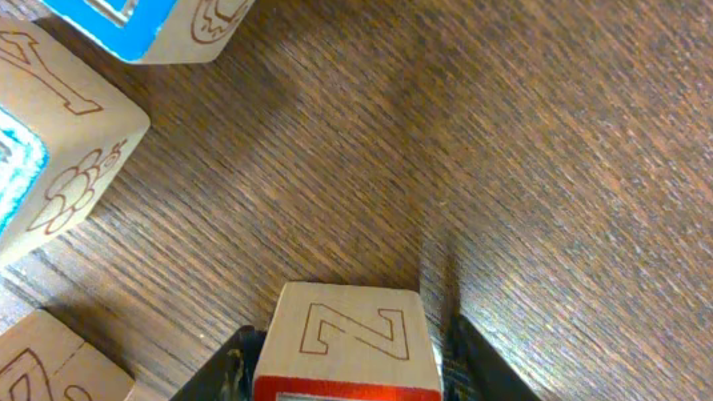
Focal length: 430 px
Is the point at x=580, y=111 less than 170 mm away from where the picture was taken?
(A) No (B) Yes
B
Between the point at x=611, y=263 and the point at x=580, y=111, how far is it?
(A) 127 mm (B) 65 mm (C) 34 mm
C
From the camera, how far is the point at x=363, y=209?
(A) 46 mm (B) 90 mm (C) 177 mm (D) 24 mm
B
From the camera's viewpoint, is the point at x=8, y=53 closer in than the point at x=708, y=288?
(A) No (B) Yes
B
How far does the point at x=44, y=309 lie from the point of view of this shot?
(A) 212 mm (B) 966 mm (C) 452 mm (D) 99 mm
D
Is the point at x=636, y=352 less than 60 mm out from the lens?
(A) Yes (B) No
B
